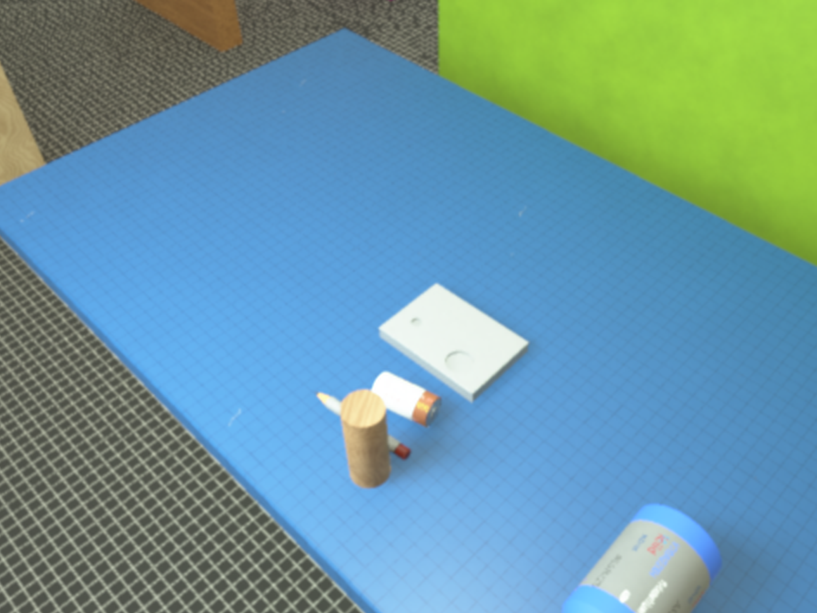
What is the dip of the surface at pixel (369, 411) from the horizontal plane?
Around 0 deg.

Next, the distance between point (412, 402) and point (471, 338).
Around 0.09 m.

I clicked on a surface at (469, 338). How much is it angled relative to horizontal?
Around 0 deg.

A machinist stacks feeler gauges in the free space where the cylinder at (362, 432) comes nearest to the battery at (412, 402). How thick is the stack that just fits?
Around 0.03 m.

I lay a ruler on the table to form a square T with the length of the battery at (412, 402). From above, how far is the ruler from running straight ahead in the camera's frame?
Around 32 deg.

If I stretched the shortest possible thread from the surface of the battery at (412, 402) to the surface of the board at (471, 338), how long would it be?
Around 0.02 m.

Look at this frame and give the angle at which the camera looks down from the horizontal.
Around 46 deg.

